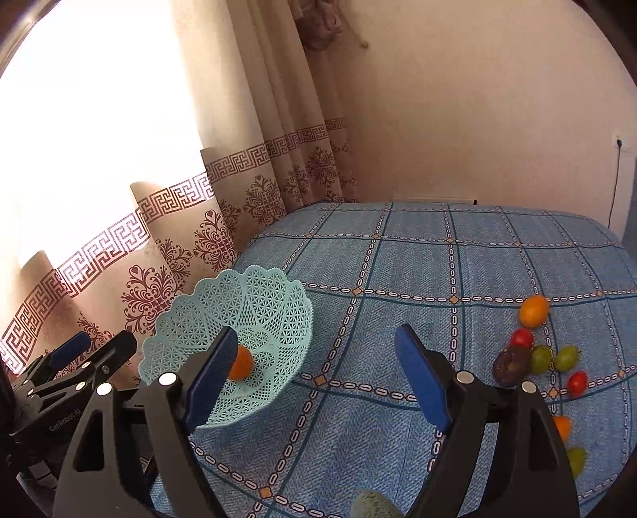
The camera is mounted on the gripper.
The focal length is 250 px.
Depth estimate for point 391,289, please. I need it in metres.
0.301 m
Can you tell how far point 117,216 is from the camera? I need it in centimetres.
25.3 cm
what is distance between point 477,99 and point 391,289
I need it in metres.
0.971 m
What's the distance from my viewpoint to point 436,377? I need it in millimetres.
72 mm
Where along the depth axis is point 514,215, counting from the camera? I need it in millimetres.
371 mm
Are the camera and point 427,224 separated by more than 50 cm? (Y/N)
N
